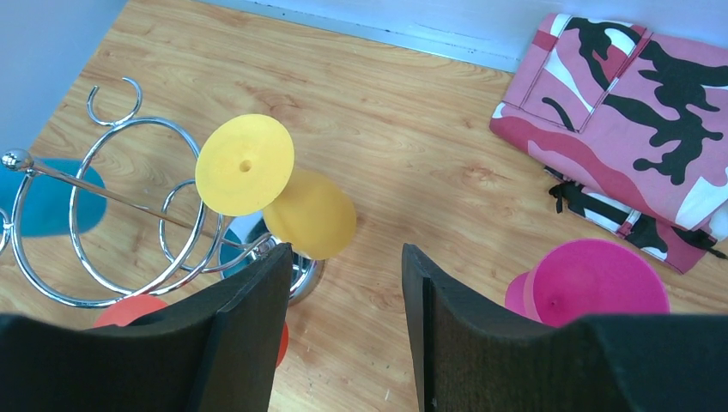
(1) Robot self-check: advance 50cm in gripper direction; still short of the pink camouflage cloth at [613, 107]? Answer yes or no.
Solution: no
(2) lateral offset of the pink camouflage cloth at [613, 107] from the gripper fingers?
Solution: I need to move sideways to line up with the pink camouflage cloth at [613, 107], and the move is 26.4cm to the right.
